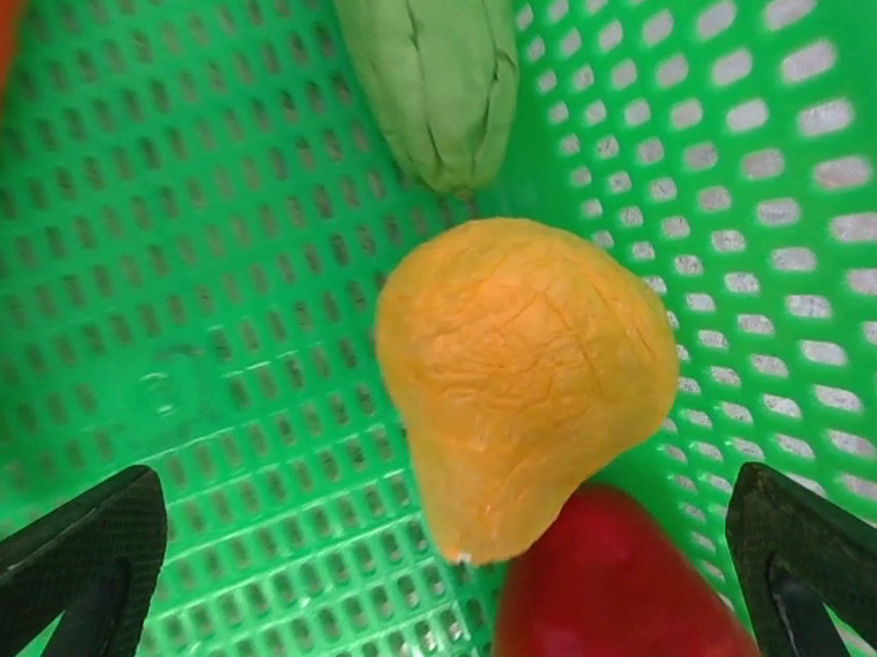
If you crop this photo a little at a time from the bottom edge, which of the red fruit at <601, 588> or the big yellow fruit at <527, 351> gets cut off first?
the red fruit
Which half of the picture would contain the red fruit at <601, 588>, right or left, after a flip that keeps the top and bottom edges where they are?
left
